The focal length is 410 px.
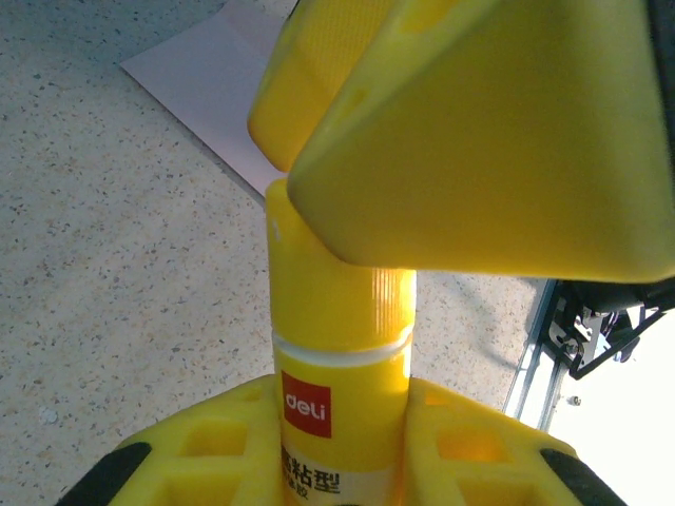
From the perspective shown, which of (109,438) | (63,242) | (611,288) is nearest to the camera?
(109,438)

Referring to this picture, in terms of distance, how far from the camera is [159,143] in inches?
11.82

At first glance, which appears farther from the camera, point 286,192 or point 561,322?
point 561,322

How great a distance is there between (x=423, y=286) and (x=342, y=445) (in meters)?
0.314

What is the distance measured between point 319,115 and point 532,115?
0.208ft

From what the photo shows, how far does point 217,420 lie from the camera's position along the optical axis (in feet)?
0.239

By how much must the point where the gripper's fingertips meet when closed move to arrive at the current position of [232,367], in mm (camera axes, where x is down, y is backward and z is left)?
(43, -182, 72)

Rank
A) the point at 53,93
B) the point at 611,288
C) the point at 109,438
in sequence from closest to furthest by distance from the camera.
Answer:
the point at 109,438
the point at 53,93
the point at 611,288

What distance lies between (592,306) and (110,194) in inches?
18.82

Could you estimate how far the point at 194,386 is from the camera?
0.856ft

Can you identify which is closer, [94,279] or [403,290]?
[403,290]

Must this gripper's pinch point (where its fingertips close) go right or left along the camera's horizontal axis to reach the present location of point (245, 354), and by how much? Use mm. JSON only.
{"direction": "left", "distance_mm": 65}

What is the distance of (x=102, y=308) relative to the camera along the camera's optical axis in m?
0.250

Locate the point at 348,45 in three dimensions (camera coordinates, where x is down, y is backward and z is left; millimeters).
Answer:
(-46, -91, -2)

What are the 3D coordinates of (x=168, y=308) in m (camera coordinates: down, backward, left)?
(0.037, -0.268, 0.111)

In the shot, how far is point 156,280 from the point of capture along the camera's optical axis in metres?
0.270

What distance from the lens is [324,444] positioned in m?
0.069

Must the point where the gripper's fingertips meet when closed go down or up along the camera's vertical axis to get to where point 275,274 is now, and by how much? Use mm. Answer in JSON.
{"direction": "up", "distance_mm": 31}

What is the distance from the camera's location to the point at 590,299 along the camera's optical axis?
0.448 m

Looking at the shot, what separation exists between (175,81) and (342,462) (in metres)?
0.330

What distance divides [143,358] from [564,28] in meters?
0.272

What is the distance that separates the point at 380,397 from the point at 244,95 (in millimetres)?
332

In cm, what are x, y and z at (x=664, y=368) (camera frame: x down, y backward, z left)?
(14.8, -51.7, -41.7)

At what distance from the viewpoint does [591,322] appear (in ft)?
1.504

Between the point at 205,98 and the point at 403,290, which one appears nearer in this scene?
the point at 403,290

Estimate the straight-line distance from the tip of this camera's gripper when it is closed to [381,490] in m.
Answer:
0.022

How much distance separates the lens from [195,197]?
0.985 ft
